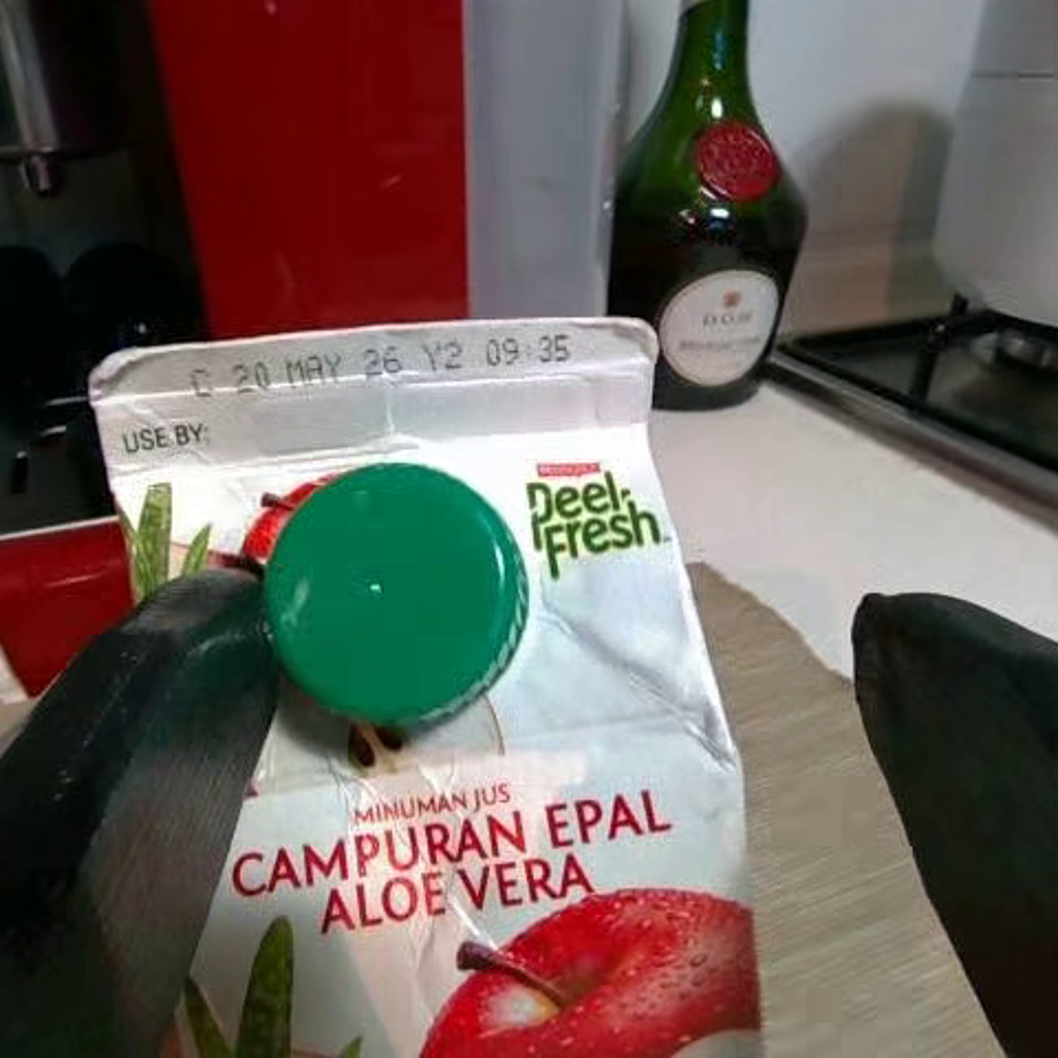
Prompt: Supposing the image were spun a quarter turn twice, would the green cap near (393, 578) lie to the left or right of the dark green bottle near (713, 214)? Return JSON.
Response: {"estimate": "right"}

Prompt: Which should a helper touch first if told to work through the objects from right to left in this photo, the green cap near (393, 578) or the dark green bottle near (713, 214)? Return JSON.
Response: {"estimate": "the dark green bottle"}

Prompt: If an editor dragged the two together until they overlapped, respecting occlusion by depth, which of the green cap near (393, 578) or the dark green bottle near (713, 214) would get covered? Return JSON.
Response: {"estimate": "the dark green bottle"}

